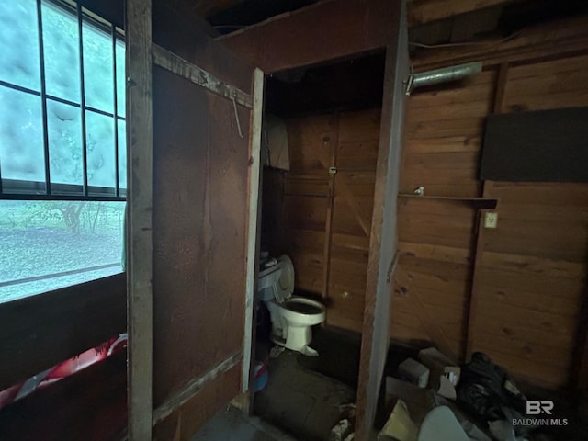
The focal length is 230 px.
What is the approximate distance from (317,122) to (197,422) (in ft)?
8.15

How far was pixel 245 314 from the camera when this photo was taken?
1.27 m

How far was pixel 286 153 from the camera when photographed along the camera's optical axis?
245 cm

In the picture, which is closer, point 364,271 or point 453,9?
point 453,9

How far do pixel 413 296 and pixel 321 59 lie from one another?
6.43 feet

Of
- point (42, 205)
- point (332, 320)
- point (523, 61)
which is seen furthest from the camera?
point (332, 320)

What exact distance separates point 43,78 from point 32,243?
2.51 feet

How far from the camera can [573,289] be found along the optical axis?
61.4 inches

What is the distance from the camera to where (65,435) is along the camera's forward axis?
1.01 meters

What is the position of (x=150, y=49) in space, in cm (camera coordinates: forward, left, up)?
(70, 44, 53)

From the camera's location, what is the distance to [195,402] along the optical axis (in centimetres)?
99

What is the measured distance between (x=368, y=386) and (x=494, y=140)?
186cm

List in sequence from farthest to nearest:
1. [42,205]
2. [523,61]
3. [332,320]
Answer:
[332,320] → [523,61] → [42,205]

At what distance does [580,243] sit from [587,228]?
11cm

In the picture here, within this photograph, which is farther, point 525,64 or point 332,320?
point 332,320

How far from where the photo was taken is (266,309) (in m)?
2.35

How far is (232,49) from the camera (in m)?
1.29

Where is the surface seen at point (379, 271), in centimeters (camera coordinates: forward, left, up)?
(105, -39, -23)

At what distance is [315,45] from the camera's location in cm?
107

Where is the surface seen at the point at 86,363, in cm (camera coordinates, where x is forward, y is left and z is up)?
(120, 108, -74)

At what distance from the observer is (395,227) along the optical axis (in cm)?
178

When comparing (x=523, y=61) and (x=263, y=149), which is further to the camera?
(x=523, y=61)

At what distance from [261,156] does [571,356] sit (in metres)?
2.48
